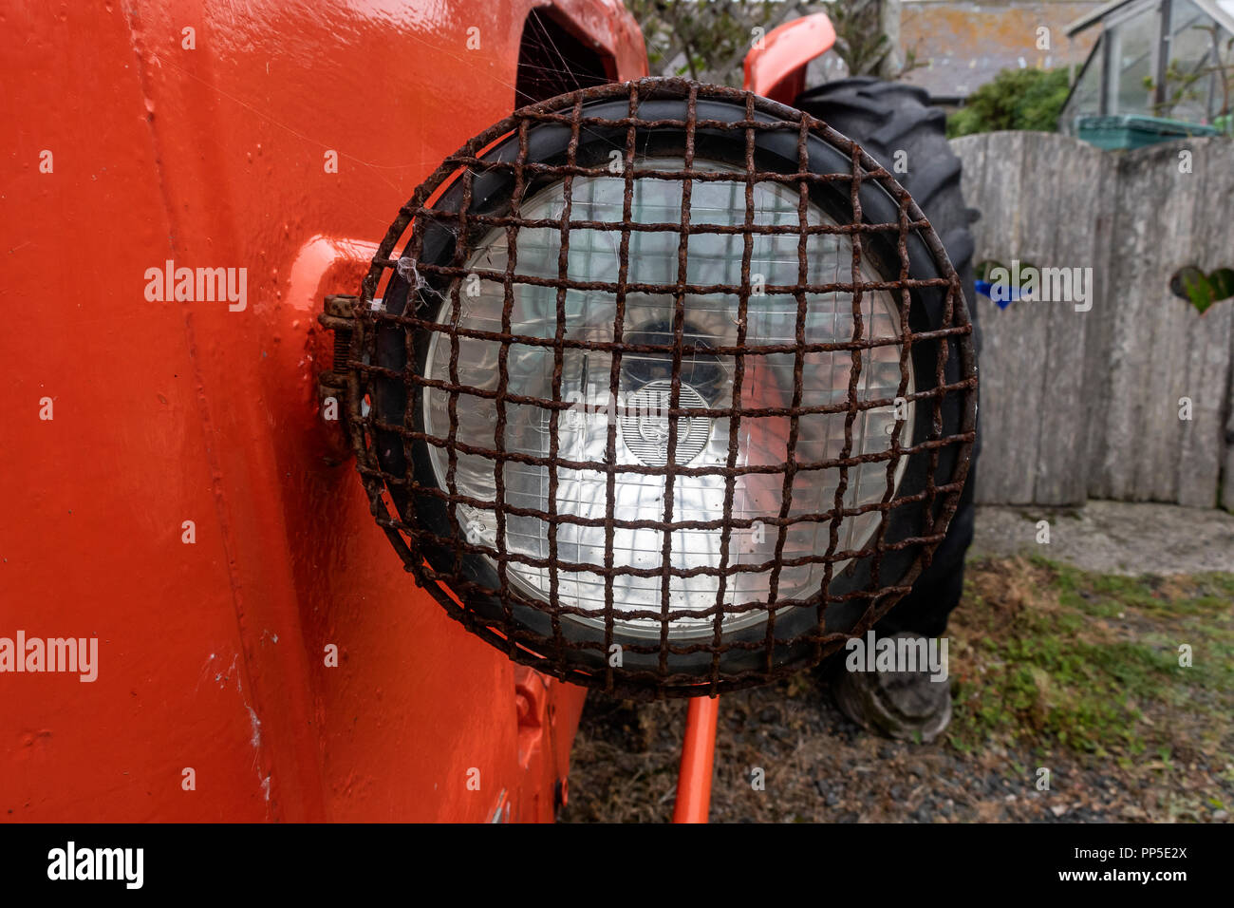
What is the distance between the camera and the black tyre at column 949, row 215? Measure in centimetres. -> That's 212.4 cm.
